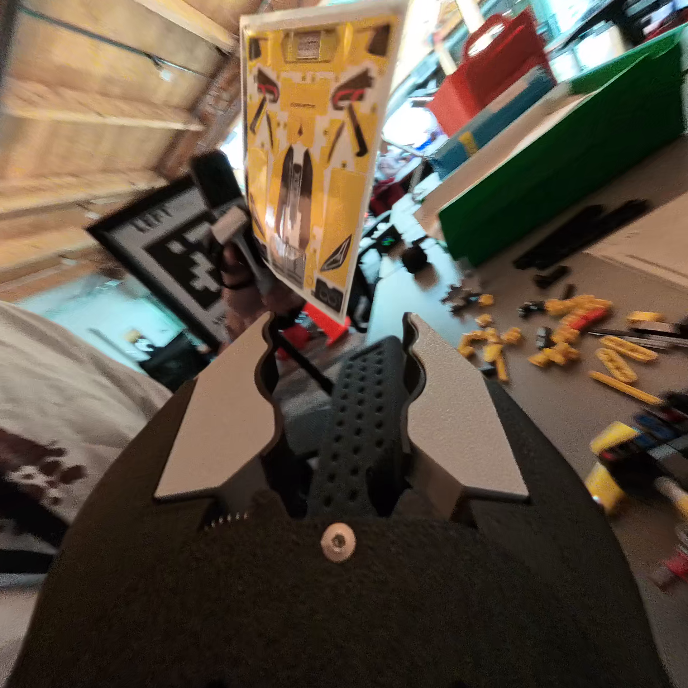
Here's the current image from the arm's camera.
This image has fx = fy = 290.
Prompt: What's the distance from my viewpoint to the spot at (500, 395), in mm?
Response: Estimated at 85 millimetres.

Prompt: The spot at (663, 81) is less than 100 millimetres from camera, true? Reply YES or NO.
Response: NO

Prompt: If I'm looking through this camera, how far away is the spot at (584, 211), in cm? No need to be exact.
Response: It's 34 centimetres away.

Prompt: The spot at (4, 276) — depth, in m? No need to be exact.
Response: Approximately 4.02 metres.

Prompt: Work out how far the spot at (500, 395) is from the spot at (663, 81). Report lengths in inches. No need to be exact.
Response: Looks like 18 inches.

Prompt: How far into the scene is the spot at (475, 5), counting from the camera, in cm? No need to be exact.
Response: Close to 404 centimetres.

